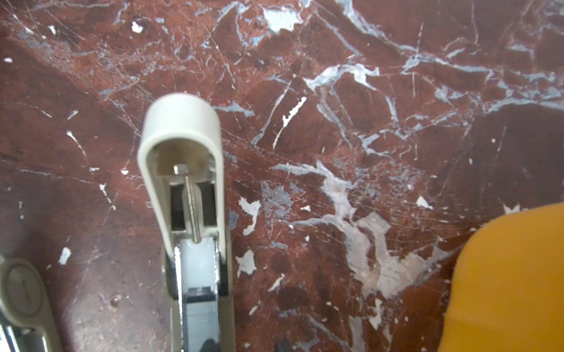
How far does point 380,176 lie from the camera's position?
15.6 cm

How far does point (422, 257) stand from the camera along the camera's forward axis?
15.1 centimetres

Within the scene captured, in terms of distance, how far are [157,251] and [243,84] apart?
9.0 centimetres

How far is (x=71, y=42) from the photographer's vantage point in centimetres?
13.6

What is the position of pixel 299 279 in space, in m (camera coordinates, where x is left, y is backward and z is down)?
(-0.007, -0.135, 0.046)

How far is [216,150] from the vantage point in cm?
7.3

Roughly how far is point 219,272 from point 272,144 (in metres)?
0.07

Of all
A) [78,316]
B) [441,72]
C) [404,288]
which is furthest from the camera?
[441,72]

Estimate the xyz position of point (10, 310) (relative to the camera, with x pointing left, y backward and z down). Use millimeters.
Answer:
(98, -88, 46)

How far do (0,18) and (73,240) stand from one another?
116 mm

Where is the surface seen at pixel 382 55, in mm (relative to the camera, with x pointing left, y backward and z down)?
(-54, -171, -63)

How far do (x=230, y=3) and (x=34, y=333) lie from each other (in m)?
0.17

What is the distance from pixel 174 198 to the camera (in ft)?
0.30

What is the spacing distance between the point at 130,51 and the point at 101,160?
0.184 feet

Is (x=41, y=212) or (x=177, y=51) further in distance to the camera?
(x=177, y=51)

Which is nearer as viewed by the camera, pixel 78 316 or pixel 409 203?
pixel 78 316

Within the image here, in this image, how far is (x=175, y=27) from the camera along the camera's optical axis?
0.15 meters

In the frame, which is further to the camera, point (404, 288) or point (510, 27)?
point (510, 27)

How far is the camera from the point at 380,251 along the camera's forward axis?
147 millimetres

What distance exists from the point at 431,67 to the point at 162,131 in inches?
6.45

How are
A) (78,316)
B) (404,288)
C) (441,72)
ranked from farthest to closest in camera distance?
(441,72) → (404,288) → (78,316)

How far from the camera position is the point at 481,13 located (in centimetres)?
19.2

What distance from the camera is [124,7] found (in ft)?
0.48
